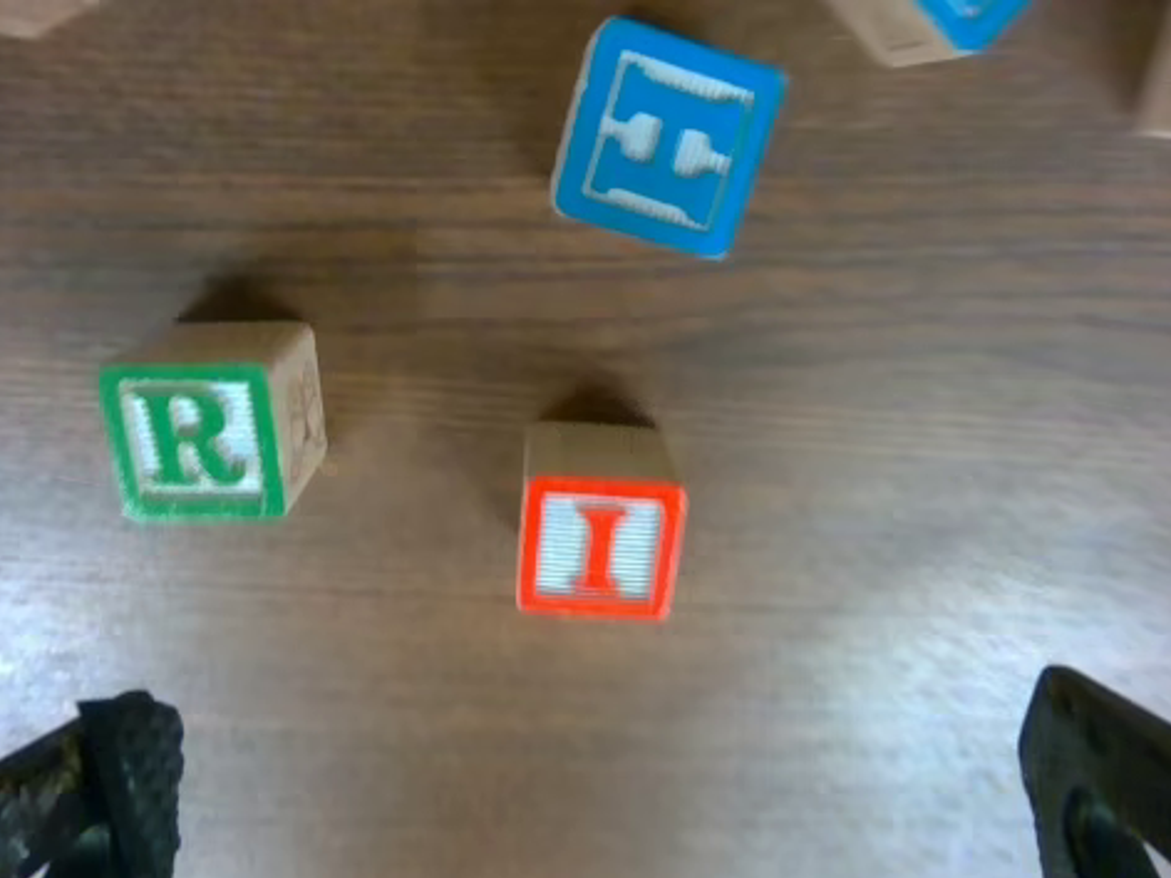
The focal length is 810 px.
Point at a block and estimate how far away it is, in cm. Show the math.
Pixel: (678, 102)
Opposite edges: (570, 109), (756, 171)
Span in pixels = sqrt((756 - 570)^2 + (171 - 109)^2) = 196 px
True span: about 3.1 cm
Distance = focal length * true span / span in pixels = 810 * 3.1 / 196 = 12.8 cm
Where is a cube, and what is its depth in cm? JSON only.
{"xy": [606, 494], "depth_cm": 15.0}
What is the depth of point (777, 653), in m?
0.20
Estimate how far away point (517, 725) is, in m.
0.21
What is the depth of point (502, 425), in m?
0.18
